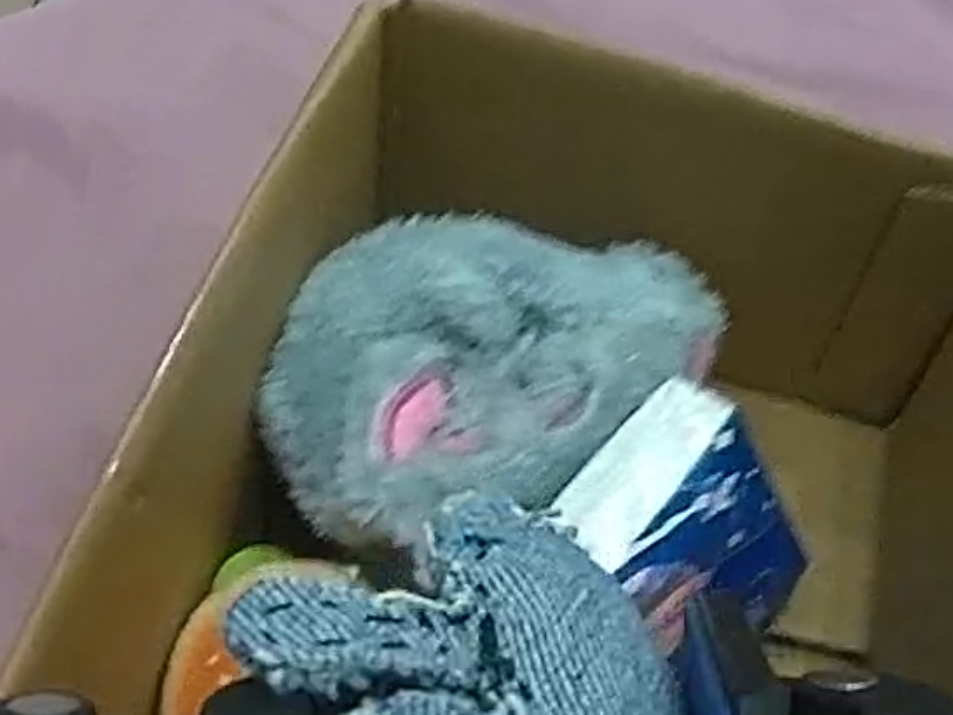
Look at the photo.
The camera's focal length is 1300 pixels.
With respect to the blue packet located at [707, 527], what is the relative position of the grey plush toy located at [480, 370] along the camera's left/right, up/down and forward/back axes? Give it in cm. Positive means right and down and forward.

(-4.4, -2.8, +2.4)

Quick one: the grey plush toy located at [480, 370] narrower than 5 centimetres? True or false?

False.

